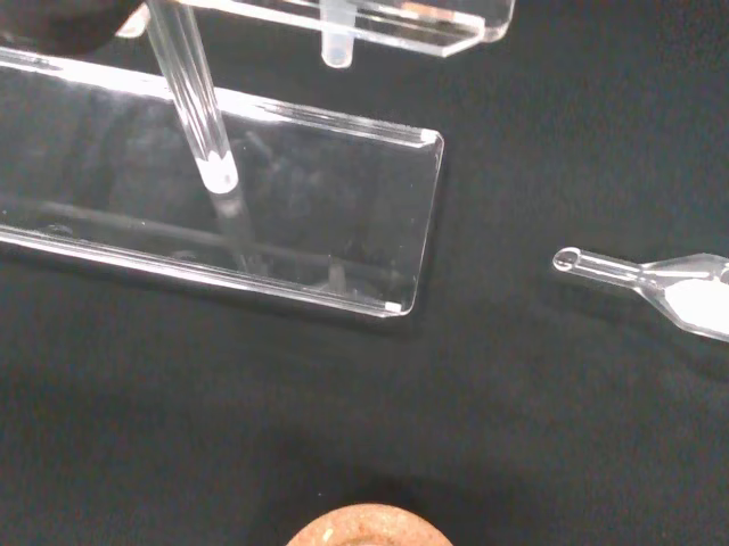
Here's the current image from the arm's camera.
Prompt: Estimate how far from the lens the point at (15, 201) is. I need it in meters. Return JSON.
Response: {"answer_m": 0.320}

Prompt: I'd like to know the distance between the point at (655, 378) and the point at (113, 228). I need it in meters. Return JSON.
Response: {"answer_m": 0.251}

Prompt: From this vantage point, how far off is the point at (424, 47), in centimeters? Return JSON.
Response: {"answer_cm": 15.5}

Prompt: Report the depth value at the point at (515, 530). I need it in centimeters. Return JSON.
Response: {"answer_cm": 28.2}

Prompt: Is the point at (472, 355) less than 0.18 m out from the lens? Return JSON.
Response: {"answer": false}

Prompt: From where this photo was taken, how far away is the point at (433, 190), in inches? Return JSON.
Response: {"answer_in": 13.1}

